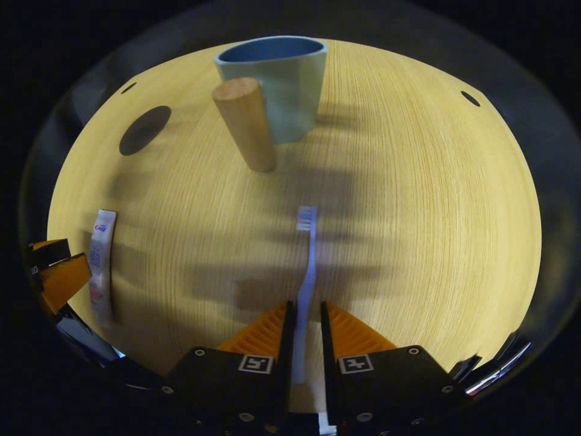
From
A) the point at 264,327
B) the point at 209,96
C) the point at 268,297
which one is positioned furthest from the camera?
the point at 209,96

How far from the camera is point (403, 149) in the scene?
152mm

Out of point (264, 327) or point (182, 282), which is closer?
point (264, 327)

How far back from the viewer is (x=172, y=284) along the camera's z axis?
136 mm

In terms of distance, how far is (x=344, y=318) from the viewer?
0.104 m

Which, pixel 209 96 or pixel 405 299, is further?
pixel 209 96

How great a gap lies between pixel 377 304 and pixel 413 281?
0.037 m

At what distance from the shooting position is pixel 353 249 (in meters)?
0.135

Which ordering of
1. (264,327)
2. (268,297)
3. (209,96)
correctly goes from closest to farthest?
(264,327), (268,297), (209,96)

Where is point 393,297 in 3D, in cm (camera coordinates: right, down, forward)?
(7.9, 7.0, 12.5)

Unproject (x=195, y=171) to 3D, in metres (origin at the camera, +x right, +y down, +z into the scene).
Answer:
(-0.086, -0.047, 0.156)

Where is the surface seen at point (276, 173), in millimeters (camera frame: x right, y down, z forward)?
(-11, -40, 152)

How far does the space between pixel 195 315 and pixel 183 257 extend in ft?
0.189

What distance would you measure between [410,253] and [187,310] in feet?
0.630

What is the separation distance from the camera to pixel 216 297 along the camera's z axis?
0.435 ft

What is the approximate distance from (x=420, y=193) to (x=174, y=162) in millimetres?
232

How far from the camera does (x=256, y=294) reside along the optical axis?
13.2 centimetres

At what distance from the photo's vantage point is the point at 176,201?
0.151 meters

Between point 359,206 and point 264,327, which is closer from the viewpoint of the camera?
point 264,327

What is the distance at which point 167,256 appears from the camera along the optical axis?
5.54 inches

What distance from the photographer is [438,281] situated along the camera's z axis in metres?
0.124

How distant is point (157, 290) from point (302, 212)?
0.153 meters

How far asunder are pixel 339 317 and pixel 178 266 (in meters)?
0.131
